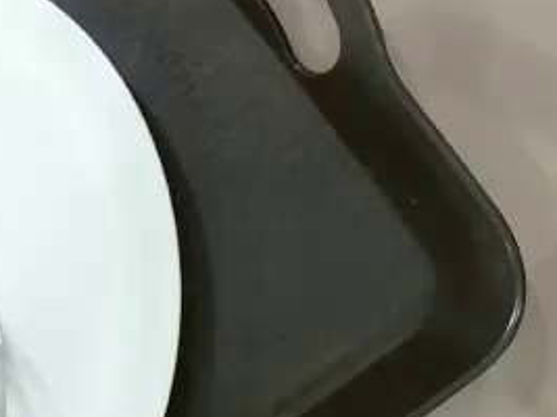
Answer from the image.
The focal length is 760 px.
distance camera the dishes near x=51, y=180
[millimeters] 235mm.
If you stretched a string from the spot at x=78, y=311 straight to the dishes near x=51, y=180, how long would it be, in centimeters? 4.3cm.
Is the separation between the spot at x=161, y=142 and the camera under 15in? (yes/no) Yes.
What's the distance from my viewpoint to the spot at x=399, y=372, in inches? 8.8in.
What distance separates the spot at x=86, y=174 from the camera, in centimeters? 23.3cm.
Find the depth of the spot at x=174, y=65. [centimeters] 25.7cm.
